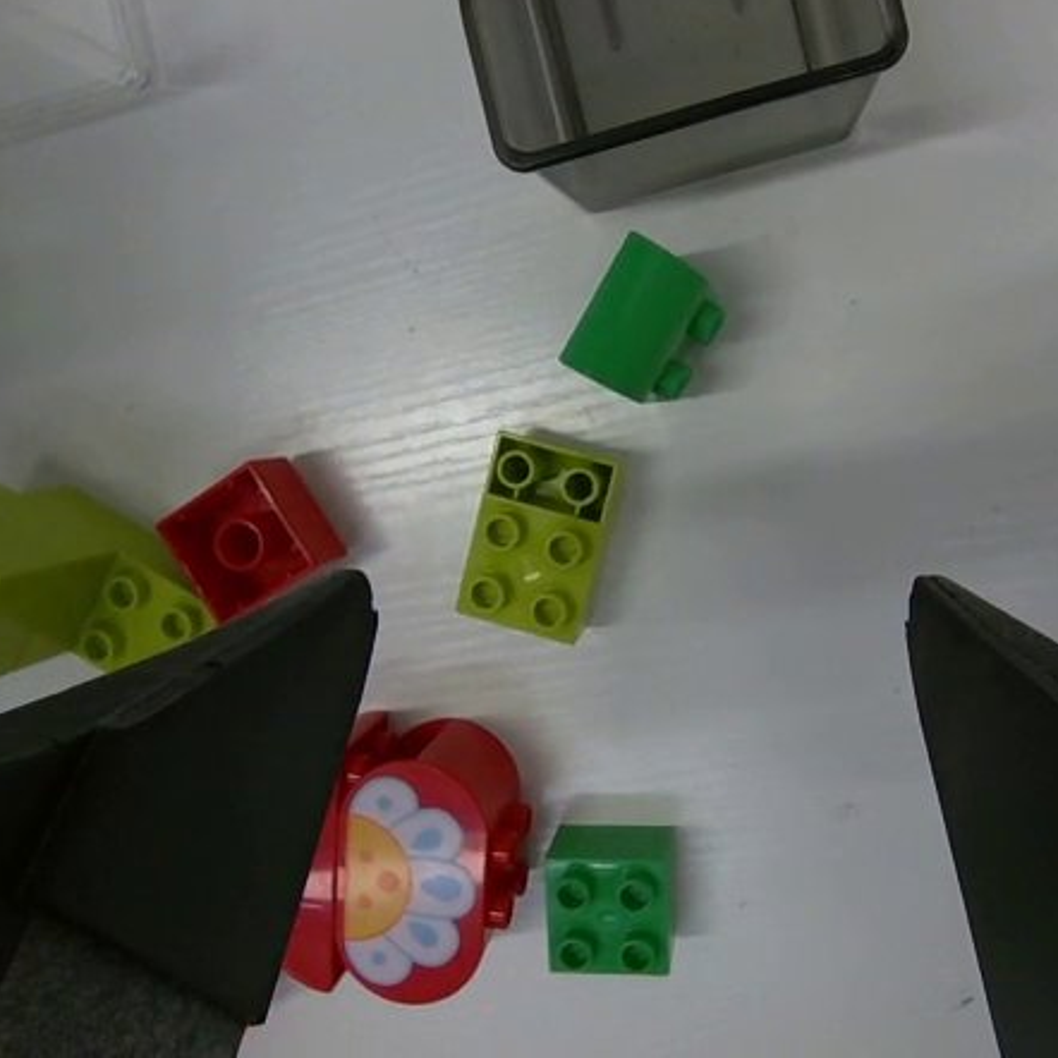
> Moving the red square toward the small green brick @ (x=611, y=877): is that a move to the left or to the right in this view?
right
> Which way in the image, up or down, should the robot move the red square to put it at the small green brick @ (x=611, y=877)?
down
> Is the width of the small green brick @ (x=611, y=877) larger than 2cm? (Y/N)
Y
